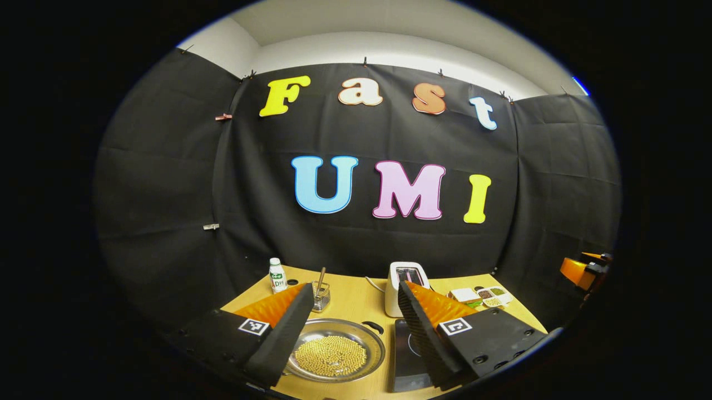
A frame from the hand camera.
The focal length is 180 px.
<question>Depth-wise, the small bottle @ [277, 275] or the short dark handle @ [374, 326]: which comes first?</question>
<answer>It looks like the short dark handle is nearer.</answer>
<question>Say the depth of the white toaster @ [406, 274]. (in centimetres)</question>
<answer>The white toaster @ [406, 274] sits about 57.0 centimetres away.</answer>
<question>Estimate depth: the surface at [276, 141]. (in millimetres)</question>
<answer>That's 851 millimetres.</answer>
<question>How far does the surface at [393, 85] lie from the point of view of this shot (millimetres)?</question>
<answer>785 millimetres, roughly.</answer>
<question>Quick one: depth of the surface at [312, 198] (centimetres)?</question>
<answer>Close to 87.6 centimetres.</answer>
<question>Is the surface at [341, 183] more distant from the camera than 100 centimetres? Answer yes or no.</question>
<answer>No</answer>
